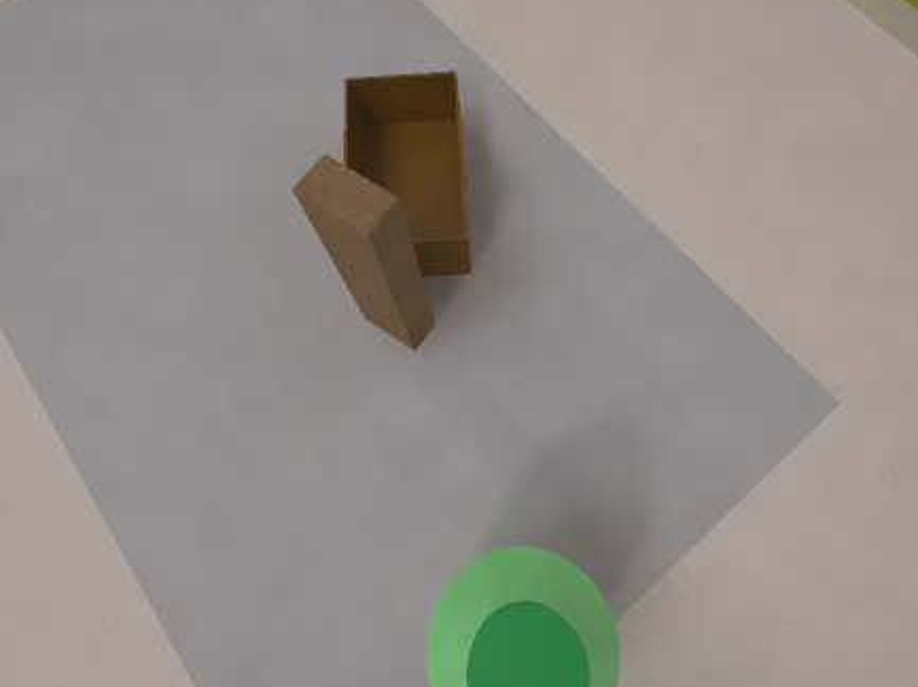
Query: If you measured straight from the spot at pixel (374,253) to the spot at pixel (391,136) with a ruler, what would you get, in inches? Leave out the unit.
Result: 6.8
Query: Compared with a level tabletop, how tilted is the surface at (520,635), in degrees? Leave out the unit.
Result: 0
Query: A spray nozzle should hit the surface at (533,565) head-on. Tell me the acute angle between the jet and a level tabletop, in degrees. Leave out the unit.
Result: 32
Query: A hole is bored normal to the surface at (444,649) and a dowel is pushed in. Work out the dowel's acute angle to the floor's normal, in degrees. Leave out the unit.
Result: 58
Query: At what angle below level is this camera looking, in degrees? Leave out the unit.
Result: 72
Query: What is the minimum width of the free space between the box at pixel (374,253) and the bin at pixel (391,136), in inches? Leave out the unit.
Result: 0.3
